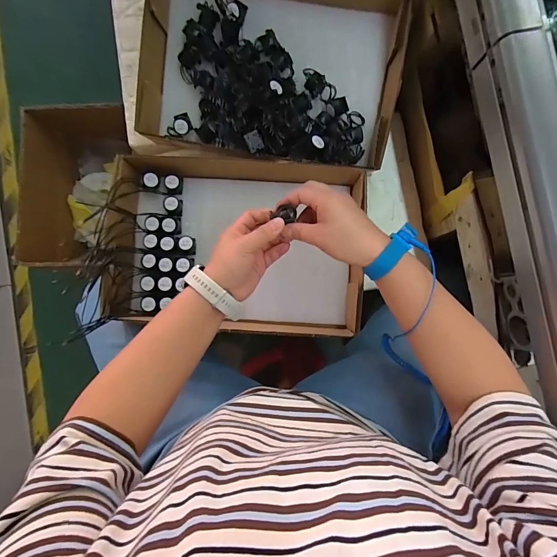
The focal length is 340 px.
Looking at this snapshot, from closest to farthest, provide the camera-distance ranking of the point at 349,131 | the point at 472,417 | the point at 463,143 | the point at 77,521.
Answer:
the point at 77,521, the point at 472,417, the point at 463,143, the point at 349,131

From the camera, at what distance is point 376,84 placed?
532 millimetres

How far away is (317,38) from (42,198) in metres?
0.646

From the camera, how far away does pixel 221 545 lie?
0.197 metres

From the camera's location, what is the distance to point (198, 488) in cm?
23.2

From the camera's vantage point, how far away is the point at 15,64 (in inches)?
44.22

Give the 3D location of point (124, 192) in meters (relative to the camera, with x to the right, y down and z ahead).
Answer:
(-0.226, -0.127, 0.502)

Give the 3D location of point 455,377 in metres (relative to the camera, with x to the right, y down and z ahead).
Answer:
(0.179, 0.100, 0.345)

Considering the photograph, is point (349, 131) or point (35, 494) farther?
point (349, 131)

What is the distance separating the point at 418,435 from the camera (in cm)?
45.9

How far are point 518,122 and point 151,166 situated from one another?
0.458m

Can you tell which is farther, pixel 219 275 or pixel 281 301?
pixel 281 301

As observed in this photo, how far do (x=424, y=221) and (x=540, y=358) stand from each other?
271mm

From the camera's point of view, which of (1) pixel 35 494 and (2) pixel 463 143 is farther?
(2) pixel 463 143

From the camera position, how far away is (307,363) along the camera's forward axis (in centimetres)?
64.8

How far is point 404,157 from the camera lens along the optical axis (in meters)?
0.560

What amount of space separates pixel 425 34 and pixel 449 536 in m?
0.560

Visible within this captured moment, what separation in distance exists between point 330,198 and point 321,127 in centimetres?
21.2

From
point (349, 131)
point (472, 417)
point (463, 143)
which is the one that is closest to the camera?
point (472, 417)

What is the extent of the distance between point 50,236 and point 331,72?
68.0 centimetres

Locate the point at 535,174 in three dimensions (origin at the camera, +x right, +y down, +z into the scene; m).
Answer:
(0.240, -0.097, 0.318)

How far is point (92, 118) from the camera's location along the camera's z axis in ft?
2.786

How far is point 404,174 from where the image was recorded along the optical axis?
55.8 cm
